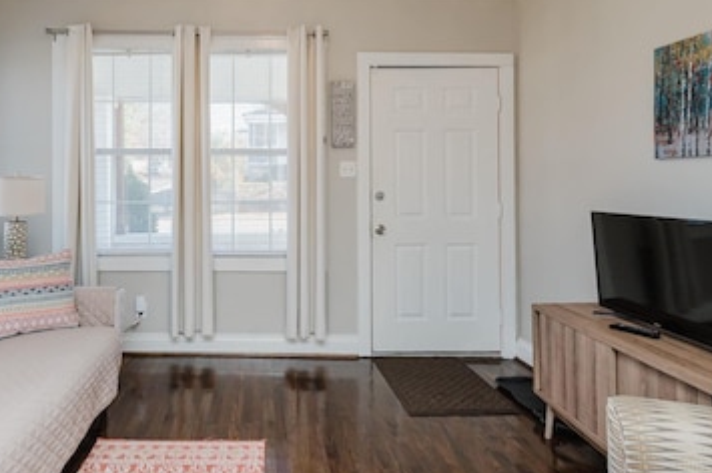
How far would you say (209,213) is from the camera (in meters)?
3.64

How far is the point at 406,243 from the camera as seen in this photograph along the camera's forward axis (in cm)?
392

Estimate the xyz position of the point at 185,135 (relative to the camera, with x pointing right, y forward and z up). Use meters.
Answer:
(-1.19, 3.53, 0.70)

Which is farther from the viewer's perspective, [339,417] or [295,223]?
[295,223]

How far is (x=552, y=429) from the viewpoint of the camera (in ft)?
9.19

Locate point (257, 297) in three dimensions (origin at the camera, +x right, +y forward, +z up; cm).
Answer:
(-73, 380, -44)

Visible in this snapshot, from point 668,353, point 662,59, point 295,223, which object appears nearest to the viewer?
point 668,353

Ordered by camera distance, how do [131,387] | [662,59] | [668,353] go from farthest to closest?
[131,387] → [662,59] → [668,353]

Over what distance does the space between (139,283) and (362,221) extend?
1.64 meters

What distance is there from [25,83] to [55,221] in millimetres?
991

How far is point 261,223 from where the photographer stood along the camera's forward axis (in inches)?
148

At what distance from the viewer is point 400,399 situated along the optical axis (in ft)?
10.4

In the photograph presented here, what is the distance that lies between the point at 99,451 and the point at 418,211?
2.54 metres

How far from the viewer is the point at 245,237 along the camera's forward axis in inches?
148

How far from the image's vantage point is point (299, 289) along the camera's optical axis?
3.75 m

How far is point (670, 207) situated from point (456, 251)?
155 centimetres

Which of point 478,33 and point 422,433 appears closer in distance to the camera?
point 422,433

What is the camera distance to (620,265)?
2.56m

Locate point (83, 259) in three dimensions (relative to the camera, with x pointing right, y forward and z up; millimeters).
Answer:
(-1893, 3464, -160)

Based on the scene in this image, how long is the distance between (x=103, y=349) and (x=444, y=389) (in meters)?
2.00

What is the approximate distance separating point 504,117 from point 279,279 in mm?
1951

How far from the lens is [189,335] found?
3.67m

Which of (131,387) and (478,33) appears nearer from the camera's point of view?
(131,387)
